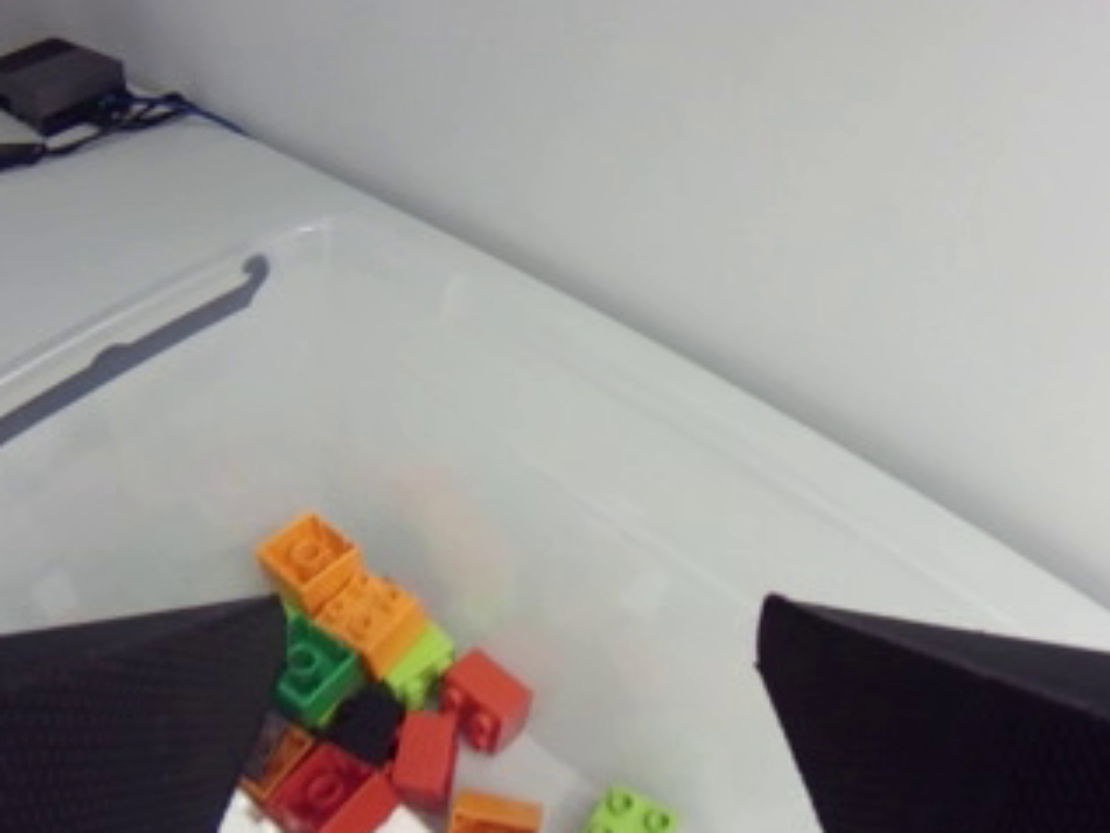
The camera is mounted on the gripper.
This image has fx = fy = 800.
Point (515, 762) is 0.0 inches above the table.
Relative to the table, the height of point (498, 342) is 6.7 inches.
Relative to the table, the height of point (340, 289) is 6.2 inches.
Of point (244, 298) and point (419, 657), point (244, 298) is higher.
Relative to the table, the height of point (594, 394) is 6.7 inches.
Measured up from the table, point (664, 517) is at 5.8 inches.
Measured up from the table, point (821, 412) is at 0.0 inches.
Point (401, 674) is 1.3 inches above the table.
